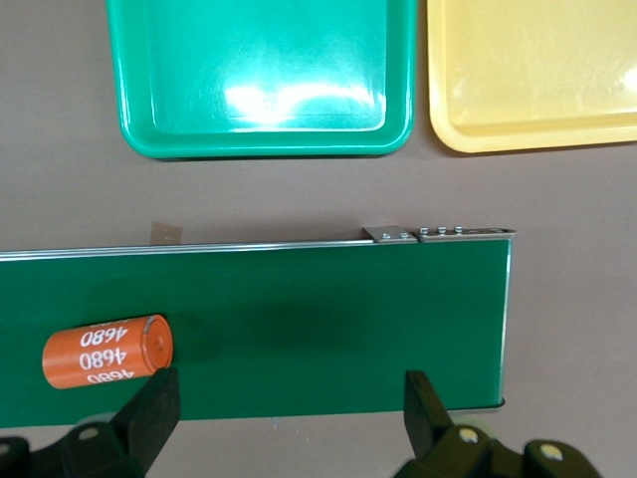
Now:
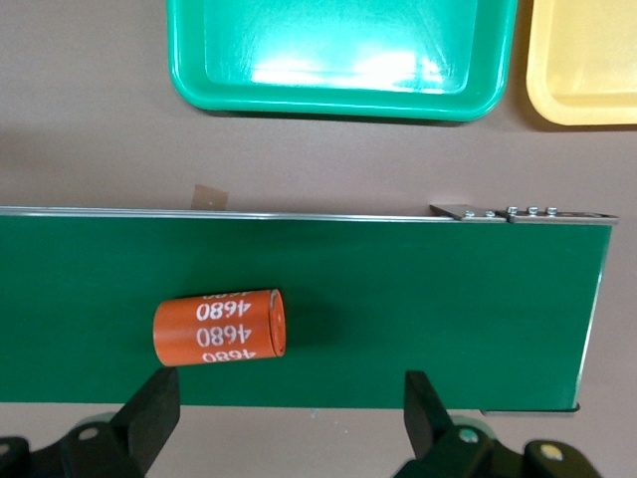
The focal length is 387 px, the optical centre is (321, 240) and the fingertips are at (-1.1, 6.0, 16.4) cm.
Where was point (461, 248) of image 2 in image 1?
[379, 267]
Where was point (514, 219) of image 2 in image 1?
[423, 239]
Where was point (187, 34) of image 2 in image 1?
[134, 93]
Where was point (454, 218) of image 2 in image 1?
[373, 241]
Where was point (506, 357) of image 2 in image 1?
[432, 361]
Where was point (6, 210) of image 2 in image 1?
out of view
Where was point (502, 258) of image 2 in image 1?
[416, 274]
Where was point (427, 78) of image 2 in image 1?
[348, 118]
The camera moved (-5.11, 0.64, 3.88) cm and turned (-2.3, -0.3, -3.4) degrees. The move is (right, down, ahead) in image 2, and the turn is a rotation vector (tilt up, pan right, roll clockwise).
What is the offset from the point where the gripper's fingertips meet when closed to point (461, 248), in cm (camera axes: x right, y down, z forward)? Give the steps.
In image 1: (379, 267)
Lens distortion: small
Corrected for the turn = (379, 267) rotated by (2.3, 0.3, 3.4) degrees = (380, 255)
Parallax in x = 380 - 461 = -81 px
Pixels from centre = 380 - 321 = 59 px
Depth = (focal length · move right - pixels from centre · move ahead) / parallax = (387 · (-5.11) - 59 · 3.88) / (-81) = (-1977.57 - 228.92) / (-81) = -2206.49 / (-81) = 27.2 cm
Right of the camera = (x - centre x) · depth / focal length = (461 - 321) · 27.2 / 387 = 9.8 cm
Down from the camera = (y - centre y) · depth / focal length = (248 - 240) · 27.2 / 387 = 0.6 cm
Offset = (right, down, depth) - fingertips = (9.8, 0.6, 27.2) - (-1.1, 6.0, 16.4) = (10.9, -5.4, 10.8) cm
Would the fingertips close on that exact spot? no
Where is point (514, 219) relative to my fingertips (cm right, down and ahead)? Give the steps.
In image 1: (423, 239)
Lens distortion: small
Corrected for the turn = (423, 239) rotated by (2.3, 0.3, 3.4) degrees = (426, 230)
Parallax in x = 426 - 514 = -88 px
Pixels from centre = 426 - 321 = 105 px
Depth = (focal length · move right - pixels from centre · move ahead) / parallax = (387 · (-5.11) - 105 · 3.88) / (-88) = (-1977.57 - 407.4) / (-88) = -2384.97 / (-88) = 27.1 cm
Right of the camera = (x - centre x) · depth / focal length = (514 - 321) · 27.1 / 387 = 13.5 cm
Down from the camera = (y - centre y) · depth / focal length = (219 - 240) · 27.1 / 387 = -1.5 cm
Offset = (right, down, depth) - fingertips = (13.5, -1.5, 27.1) - (-1.1, 6.0, 16.4) = (14.6, -7.5, 10.7) cm
Would the fingertips close on that exact spot? no
